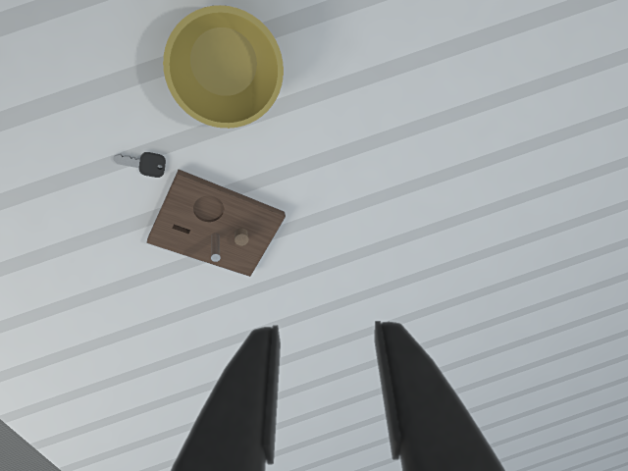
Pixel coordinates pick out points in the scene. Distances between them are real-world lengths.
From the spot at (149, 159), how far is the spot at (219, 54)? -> approximately 3.8 inches
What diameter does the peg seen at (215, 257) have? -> approximately 0.3 inches
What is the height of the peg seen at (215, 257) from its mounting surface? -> approximately 1.3 inches
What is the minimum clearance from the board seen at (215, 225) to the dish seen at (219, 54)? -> approximately 2.2 inches
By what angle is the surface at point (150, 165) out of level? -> approximately 0°
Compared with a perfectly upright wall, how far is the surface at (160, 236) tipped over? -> approximately 90°
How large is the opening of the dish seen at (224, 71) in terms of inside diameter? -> approximately 2.8 inches
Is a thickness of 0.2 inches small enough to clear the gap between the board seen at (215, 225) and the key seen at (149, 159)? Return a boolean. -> true
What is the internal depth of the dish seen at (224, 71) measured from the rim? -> approximately 1.0 inches
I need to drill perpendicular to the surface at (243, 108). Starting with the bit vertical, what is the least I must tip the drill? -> approximately 63°
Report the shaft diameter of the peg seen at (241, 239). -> approximately 0.5 inches
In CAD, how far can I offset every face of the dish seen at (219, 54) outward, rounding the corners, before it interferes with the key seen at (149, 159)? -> approximately 2.0 inches
